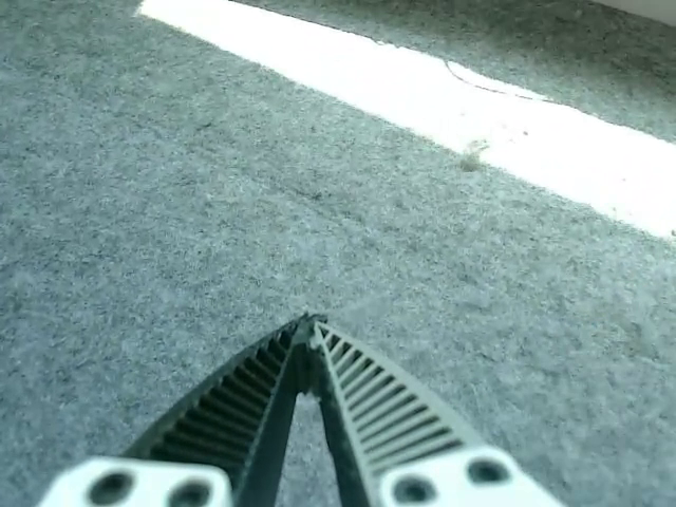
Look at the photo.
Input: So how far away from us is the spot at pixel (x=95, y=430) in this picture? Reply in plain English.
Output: The spot at pixel (x=95, y=430) is at a depth of 19.9 cm.
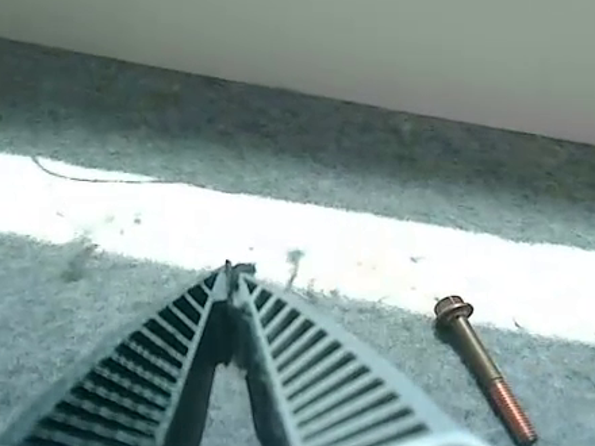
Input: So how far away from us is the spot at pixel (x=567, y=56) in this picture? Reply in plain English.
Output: The spot at pixel (x=567, y=56) is at a depth of 46.4 cm.
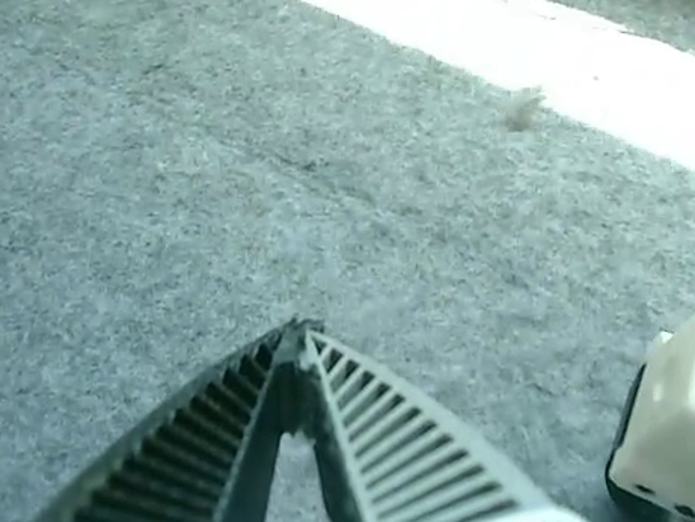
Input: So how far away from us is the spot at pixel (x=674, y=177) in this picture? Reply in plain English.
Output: The spot at pixel (x=674, y=177) is at a depth of 28.5 cm.
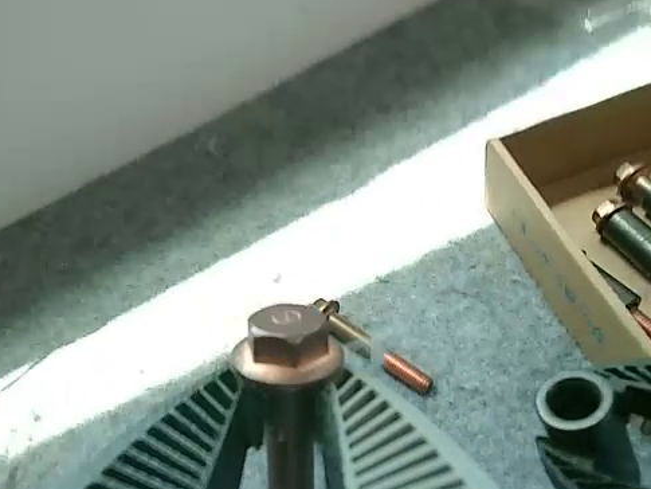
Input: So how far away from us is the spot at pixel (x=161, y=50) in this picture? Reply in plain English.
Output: The spot at pixel (x=161, y=50) is at a depth of 43.0 cm.
